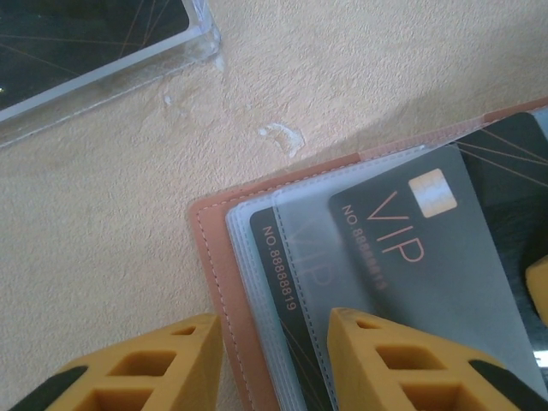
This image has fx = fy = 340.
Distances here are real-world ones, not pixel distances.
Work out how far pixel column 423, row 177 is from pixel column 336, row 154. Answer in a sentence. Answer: The distance separating pixel column 423, row 177 and pixel column 336, row 154 is roughly 3.0 centimetres.
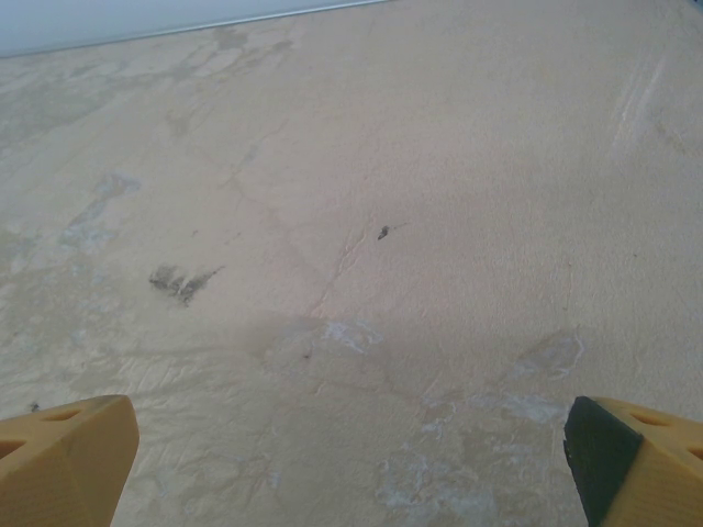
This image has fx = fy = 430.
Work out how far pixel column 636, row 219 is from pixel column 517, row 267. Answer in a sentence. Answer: The distance separating pixel column 636, row 219 and pixel column 517, row 267 is roughly 6.1 centimetres.
